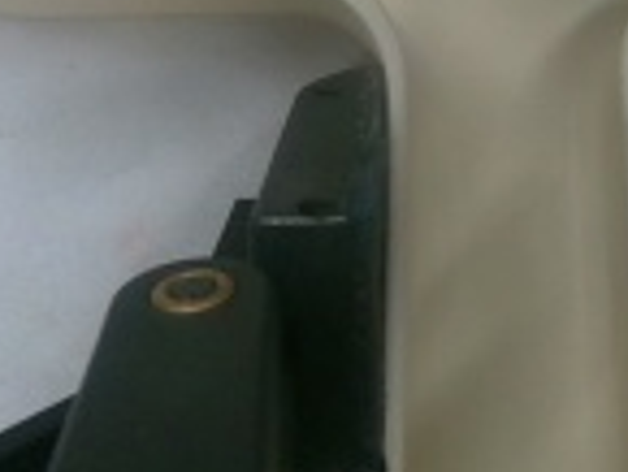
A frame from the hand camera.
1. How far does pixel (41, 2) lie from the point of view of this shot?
10.6 centimetres
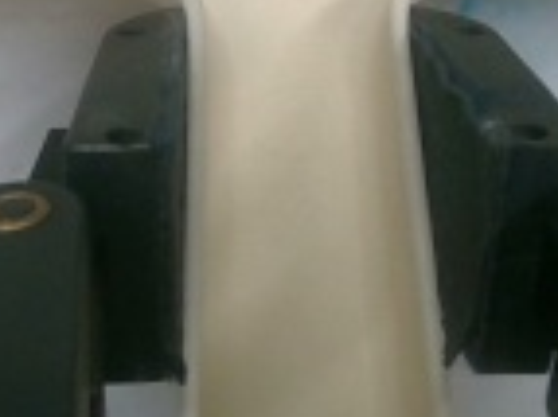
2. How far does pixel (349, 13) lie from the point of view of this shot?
10.5 centimetres
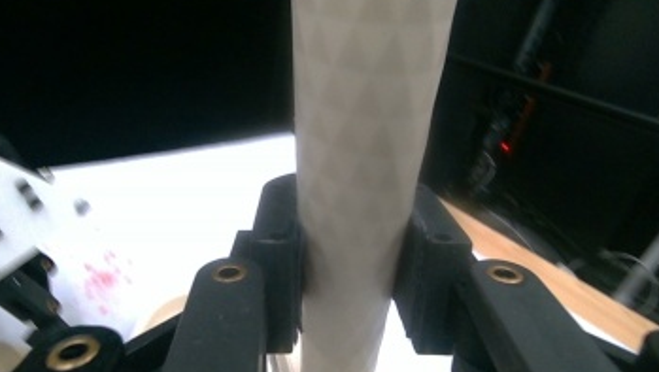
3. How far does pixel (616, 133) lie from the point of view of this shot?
154.6 centimetres
